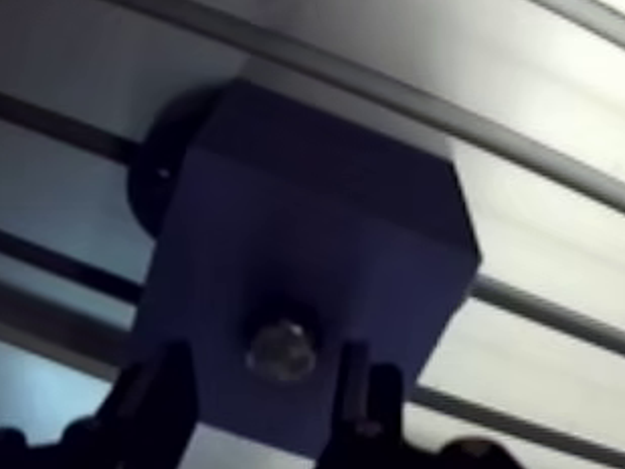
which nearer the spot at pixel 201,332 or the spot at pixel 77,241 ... The spot at pixel 201,332
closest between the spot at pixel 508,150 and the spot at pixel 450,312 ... The spot at pixel 450,312
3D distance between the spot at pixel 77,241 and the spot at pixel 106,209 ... 0.017 meters
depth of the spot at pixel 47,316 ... 0.282 meters
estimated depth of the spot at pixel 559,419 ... 0.285 meters
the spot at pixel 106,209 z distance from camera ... 0.261 meters
